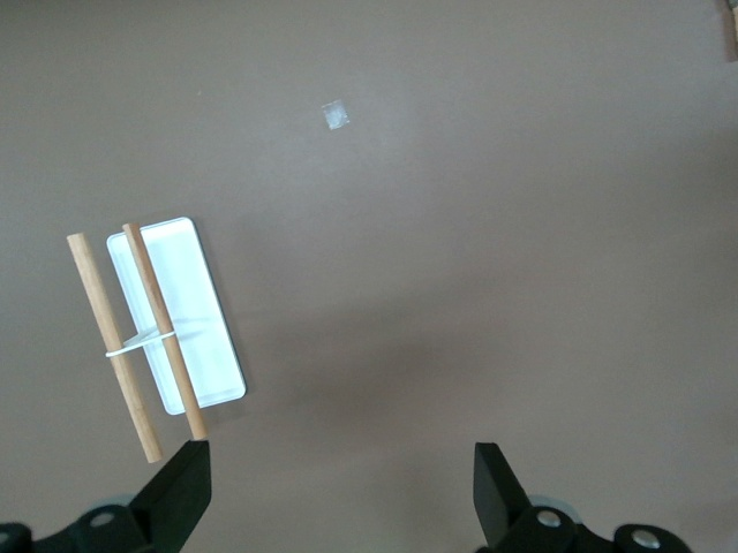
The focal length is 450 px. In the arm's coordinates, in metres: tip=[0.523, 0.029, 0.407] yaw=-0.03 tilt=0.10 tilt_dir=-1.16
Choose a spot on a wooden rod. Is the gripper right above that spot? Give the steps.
Wooden rod: at (77, 242)
Where the gripper would land: (350, 271)
Error right in the image ≈ -0.255 m
Error up in the image ≈ 0.056 m
Image right, in the arm's axes = (cos(yaw), sin(yaw)) = (cos(-0.03), sin(-0.03)) = (1.000, -0.030)
Image up, in the arm's axes = (-sin(yaw), cos(yaw)) = (0.030, 1.000)
Move = error right · image right + error up · image up = -0.255 · (1.000, -0.030) + 0.056 · (0.030, 1.000) = (-0.253, 0.064) m
New position = tip + move = (0.523, 0.029) + (-0.253, 0.064) = (0.270, 0.093) m
Length of the move = √((-0.253)² + 0.064²) = 0.261 m
Lined up (within 0.02 m)? 0.261 ≥ 0.02, so no
